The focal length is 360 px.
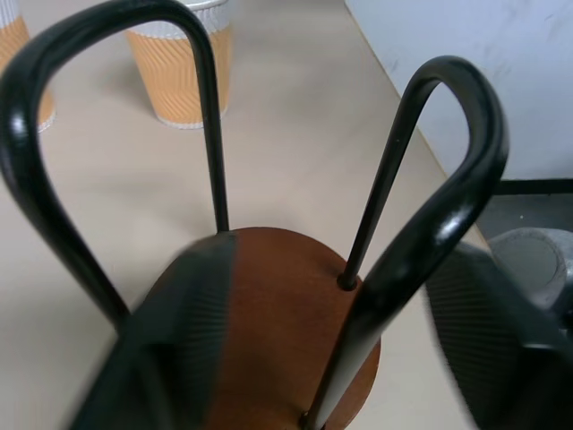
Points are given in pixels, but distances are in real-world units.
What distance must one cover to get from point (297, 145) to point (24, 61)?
202 millimetres

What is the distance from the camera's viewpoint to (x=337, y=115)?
274mm

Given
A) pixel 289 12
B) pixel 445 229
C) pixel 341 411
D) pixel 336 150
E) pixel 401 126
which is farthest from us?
pixel 289 12

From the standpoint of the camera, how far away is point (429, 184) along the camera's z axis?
23.6cm

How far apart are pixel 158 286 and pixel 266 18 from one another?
374mm

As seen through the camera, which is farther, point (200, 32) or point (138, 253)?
point (138, 253)

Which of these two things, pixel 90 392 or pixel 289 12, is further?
pixel 289 12

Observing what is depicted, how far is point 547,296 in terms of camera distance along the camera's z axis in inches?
12.04

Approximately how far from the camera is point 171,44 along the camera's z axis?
20.1 cm

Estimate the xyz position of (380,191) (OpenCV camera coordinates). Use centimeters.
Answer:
(3.2, -0.9, 12.2)

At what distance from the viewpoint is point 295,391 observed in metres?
0.14

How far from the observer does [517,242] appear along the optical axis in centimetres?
32.7

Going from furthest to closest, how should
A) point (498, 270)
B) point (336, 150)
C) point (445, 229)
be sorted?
point (336, 150)
point (498, 270)
point (445, 229)

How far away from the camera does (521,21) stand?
2.406 feet

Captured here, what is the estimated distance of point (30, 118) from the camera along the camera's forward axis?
0.177ft

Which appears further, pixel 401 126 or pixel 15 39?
pixel 15 39

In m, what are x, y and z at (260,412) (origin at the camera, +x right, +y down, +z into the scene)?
(-0.010, 0.075, 0.134)

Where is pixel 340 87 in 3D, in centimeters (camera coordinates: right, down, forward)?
(4.6, -10.9, 29.9)

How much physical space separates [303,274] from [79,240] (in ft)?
0.40

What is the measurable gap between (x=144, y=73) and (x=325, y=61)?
169 mm

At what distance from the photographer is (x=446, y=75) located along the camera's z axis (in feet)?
0.24

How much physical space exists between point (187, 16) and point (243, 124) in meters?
0.18

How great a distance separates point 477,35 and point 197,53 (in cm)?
85.2
